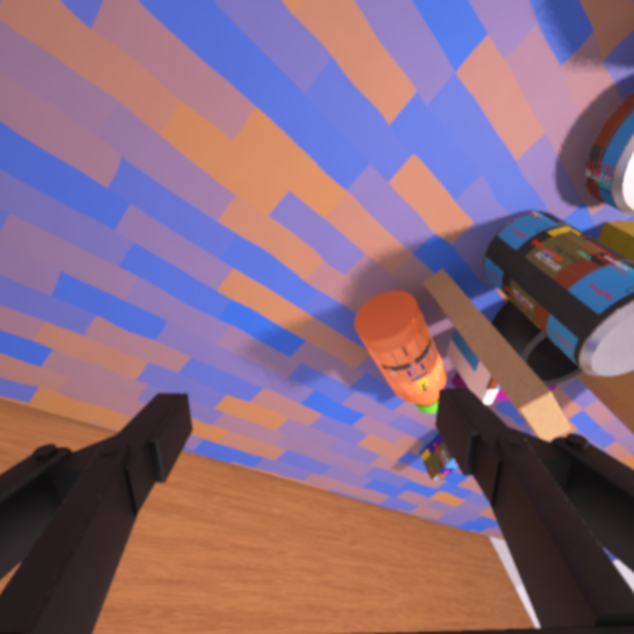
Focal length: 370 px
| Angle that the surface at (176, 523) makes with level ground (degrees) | 90 deg |
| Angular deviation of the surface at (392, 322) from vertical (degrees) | 0 deg |
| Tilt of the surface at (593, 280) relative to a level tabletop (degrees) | 90 deg |
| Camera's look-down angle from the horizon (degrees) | 52 deg |
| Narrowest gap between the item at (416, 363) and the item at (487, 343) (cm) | 1.4 cm |
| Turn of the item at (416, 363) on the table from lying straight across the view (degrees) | 62 deg |
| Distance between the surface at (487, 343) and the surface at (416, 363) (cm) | 6.6 cm |
